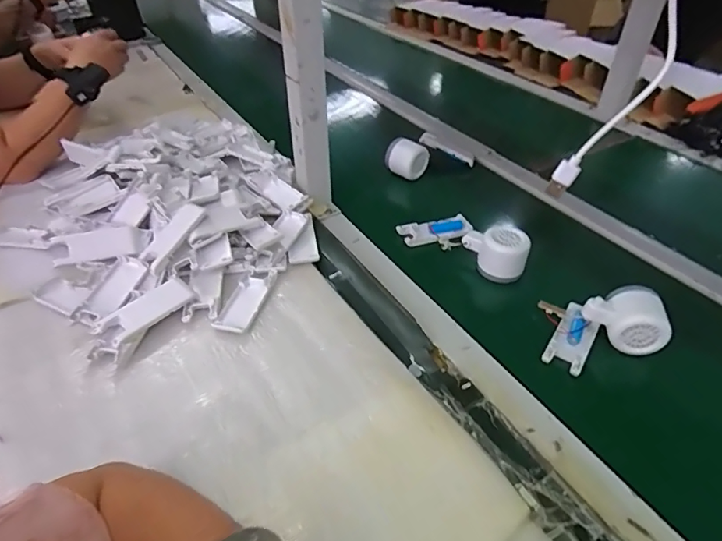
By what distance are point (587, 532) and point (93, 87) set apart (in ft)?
2.921

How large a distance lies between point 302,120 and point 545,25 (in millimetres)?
1050

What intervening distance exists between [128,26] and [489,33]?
1.050 metres

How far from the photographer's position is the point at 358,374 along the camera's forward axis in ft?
1.550

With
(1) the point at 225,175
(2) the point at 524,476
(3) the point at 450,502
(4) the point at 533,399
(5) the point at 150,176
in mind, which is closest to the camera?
(3) the point at 450,502

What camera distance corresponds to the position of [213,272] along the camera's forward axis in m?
0.583

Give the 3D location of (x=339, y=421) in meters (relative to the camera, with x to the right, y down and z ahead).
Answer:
(-0.020, 0.137, 0.430)

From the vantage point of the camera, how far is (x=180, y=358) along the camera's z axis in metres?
0.493

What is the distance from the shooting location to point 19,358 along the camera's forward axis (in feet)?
1.620

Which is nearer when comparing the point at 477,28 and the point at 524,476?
the point at 524,476

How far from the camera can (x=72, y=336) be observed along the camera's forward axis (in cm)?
50.3

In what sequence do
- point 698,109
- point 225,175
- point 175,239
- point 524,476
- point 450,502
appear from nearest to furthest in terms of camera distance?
point 450,502, point 524,476, point 175,239, point 225,175, point 698,109

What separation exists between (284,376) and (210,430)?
86mm

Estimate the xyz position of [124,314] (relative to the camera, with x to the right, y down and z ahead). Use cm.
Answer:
(-25.8, 4.8, 51.5)

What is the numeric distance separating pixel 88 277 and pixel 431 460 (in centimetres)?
44.3

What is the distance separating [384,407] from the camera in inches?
17.10

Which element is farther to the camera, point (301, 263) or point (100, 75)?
point (100, 75)

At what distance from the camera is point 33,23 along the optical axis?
48.12 inches

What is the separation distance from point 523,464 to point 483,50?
124.6 centimetres

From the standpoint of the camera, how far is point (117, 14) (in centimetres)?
136.1

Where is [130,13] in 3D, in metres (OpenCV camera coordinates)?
(-0.670, -0.748, 1.375)

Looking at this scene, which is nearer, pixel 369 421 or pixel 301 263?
pixel 369 421

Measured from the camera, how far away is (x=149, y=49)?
1304 mm
